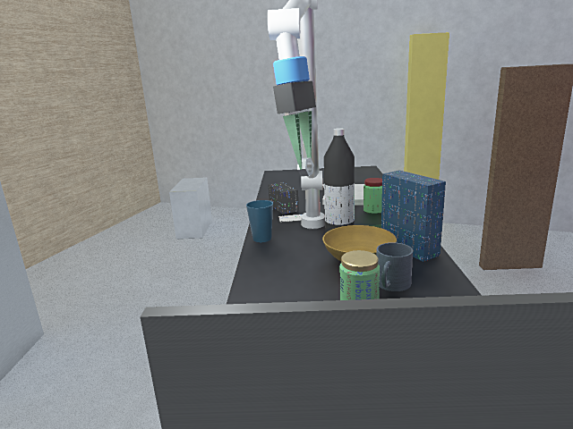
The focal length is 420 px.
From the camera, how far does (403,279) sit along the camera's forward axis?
3.051 ft

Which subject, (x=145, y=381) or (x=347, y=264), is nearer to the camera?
(x=347, y=264)

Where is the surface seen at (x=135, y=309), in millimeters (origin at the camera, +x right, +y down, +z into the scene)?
(-915, 578, 2559)

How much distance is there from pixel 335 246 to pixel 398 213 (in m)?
0.188

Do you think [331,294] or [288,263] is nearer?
[331,294]

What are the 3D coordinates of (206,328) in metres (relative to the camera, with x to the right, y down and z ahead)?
(-0.089, 0.127, 0.470)

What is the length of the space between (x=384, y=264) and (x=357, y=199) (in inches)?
23.84

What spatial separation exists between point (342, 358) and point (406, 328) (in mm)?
80

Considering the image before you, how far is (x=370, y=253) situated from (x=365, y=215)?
53.7cm

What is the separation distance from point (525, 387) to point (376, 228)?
68.1 centimetres

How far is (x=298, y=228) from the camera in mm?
1331

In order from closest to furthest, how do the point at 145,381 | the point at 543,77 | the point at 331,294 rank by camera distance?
the point at 331,294, the point at 145,381, the point at 543,77

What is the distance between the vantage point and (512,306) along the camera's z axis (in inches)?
17.85

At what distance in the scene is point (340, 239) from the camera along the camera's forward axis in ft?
3.798

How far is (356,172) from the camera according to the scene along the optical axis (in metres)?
1.975

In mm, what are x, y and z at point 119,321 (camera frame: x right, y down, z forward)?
(-969, 621, 2447)

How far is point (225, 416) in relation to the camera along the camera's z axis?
511 millimetres

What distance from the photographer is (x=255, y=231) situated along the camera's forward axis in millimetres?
1227

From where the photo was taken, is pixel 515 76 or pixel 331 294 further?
pixel 515 76

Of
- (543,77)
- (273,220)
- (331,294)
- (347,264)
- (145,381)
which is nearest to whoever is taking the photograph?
(347,264)

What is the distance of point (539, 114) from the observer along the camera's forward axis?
246.1 cm

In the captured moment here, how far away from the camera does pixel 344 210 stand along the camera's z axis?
121.8 centimetres

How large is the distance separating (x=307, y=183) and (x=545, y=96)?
192.6 cm
